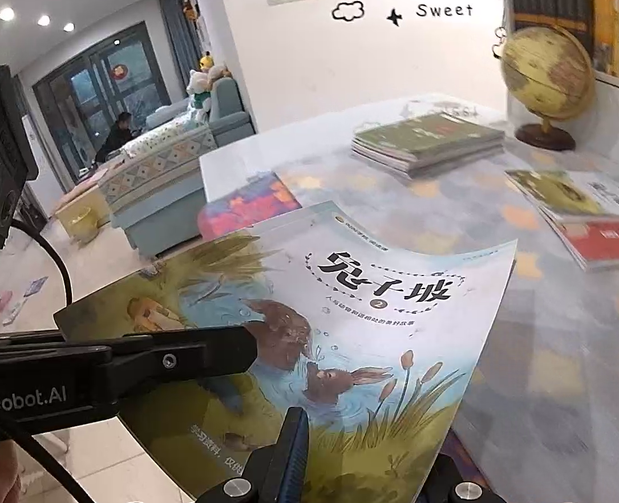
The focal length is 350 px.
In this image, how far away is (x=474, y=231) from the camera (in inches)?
14.29

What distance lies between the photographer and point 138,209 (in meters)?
1.81

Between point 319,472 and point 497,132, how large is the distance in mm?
613

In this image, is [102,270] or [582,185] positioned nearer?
[582,185]

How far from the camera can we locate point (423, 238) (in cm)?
37.0

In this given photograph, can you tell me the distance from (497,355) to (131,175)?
191.4cm

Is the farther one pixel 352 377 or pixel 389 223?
pixel 389 223

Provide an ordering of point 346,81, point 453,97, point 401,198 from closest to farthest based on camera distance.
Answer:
point 401,198 < point 453,97 < point 346,81

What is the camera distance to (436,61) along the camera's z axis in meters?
1.80

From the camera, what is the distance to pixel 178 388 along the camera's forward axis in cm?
12.4

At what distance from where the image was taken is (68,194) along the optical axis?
2.86m

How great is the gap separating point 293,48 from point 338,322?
1778mm

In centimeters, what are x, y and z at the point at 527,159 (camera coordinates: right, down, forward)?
(35.7, -17.7, 50.1)

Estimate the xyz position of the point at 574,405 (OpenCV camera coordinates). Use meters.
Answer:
(0.189, 0.100, 0.179)

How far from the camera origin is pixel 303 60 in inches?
63.66

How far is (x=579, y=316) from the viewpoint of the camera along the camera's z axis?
23.9 cm

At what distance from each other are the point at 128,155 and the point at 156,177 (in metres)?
0.56

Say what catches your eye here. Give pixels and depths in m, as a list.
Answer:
- globe (546, 76): 0.469 m
